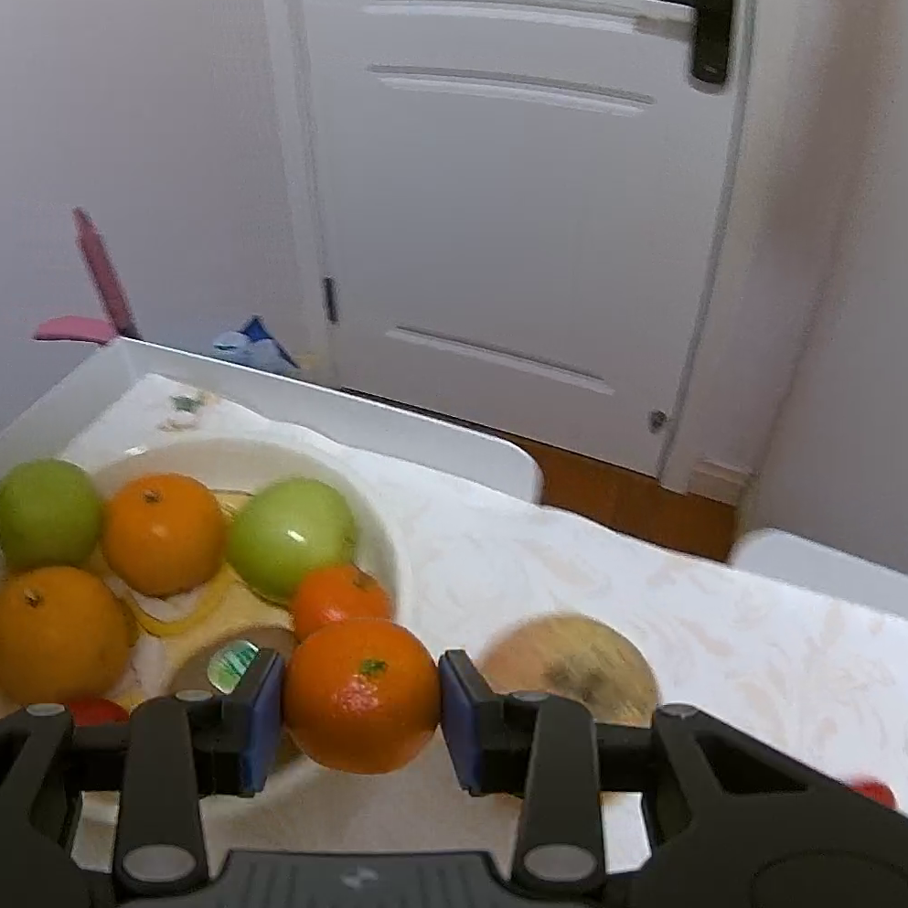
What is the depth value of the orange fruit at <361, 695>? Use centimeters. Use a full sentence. The distance between the camera and the orange fruit at <361, 695> comes out to 12.5cm.
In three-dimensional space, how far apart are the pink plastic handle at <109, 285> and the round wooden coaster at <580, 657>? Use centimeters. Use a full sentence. The vector from the pink plastic handle at <109, 285> to the round wooden coaster at <580, 657> has a length of 48.9cm.
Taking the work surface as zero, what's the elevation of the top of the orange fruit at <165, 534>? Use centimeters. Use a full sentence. The top of the orange fruit at <165, 534> is 4.3cm above the work surface.
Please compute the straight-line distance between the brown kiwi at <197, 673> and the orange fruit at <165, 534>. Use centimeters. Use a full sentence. A string stretched from the brown kiwi at <197, 673> to the orange fruit at <165, 534> would measure 7.1cm.
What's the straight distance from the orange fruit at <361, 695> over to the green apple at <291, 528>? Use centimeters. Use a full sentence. The Euclidean distance from the orange fruit at <361, 695> to the green apple at <291, 528> measures 15.3cm.
